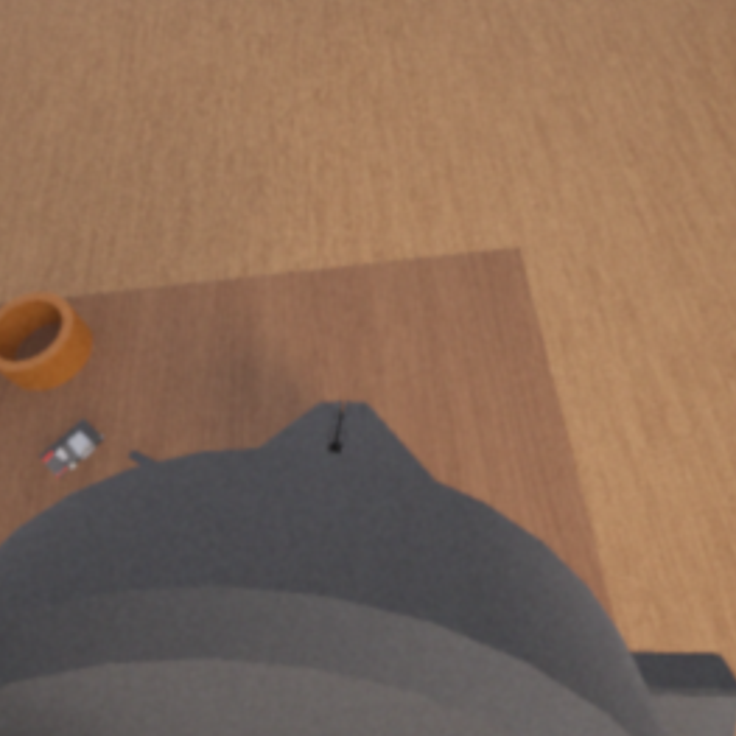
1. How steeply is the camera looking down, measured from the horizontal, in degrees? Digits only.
63
